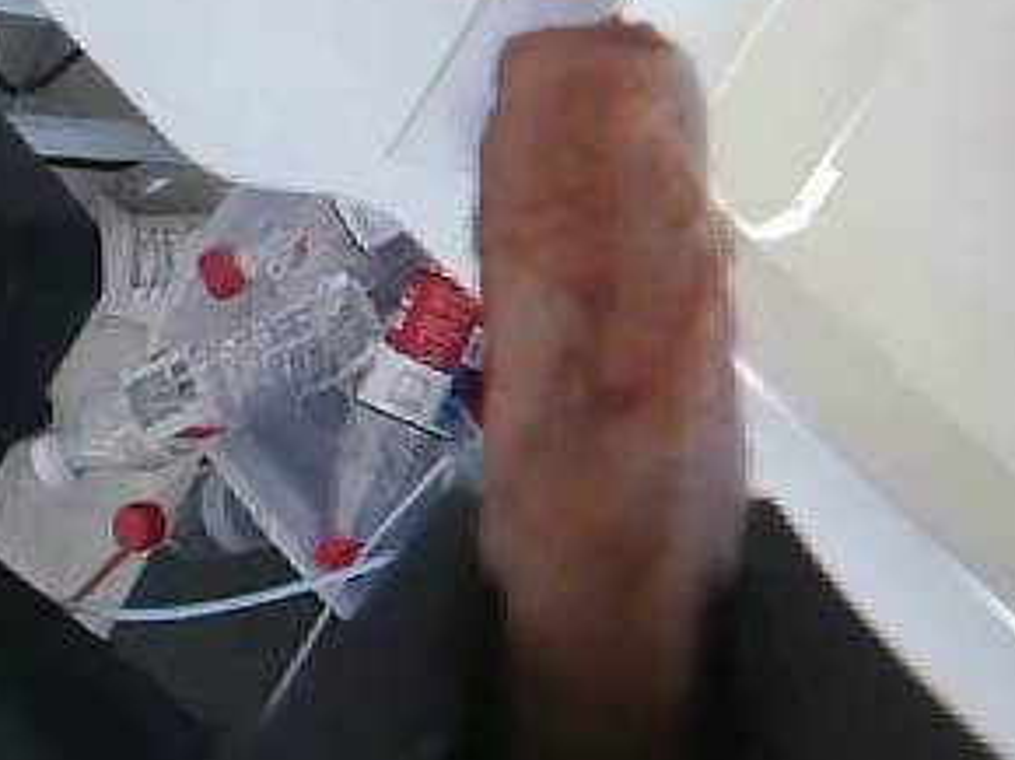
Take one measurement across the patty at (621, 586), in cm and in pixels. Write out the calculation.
Real size ≈ 1.3 cm
Edge pixels: (499, 588), (722, 585)
Size in the image = sqrt((722 - 499)^2 + (588 - 585)^2) = 223 px
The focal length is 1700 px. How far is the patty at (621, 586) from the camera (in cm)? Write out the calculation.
Distance = focal length * real size / size in the image = 1700 * 1.3 / 223 = 9.9 cm
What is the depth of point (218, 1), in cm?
37.3
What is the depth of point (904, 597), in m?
0.270
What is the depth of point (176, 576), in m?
1.346
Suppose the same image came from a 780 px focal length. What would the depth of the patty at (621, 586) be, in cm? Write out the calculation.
Distance = focal length * real size / size in the image = 780 * 1.3 / 223 = 4.5 cm
